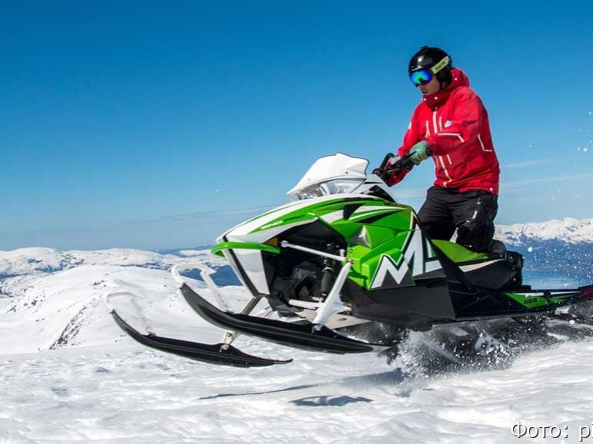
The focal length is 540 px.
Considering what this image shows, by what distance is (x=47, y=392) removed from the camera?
4814 millimetres

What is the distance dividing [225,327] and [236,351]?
0.56 meters

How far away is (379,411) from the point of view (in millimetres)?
3392

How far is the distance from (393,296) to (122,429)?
79.2 inches

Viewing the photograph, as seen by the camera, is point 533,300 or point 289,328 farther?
point 533,300

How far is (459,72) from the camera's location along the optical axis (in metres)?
5.03

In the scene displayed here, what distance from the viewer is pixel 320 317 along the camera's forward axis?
339cm

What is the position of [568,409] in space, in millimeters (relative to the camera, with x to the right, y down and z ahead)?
(1512, 1046, 3028)

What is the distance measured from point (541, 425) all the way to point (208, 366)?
3.85 metres

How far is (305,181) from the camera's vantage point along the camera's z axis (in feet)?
13.0

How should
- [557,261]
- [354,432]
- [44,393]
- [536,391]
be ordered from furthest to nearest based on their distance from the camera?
[557,261]
[44,393]
[536,391]
[354,432]

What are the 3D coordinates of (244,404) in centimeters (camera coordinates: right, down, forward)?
(-37, 130, 381)

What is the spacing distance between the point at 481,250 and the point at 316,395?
6.92ft

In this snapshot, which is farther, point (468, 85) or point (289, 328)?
point (468, 85)

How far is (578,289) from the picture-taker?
5.43 m

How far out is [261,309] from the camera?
3898mm

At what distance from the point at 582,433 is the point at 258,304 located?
2137 mm

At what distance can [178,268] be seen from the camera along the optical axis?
354 centimetres

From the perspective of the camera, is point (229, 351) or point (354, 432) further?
point (229, 351)

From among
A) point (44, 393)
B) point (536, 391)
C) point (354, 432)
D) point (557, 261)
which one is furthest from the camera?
point (557, 261)

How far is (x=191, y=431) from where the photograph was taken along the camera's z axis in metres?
3.22

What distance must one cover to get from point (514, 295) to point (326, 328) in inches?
89.5

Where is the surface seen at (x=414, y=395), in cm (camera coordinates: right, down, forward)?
(82, 121, 377)
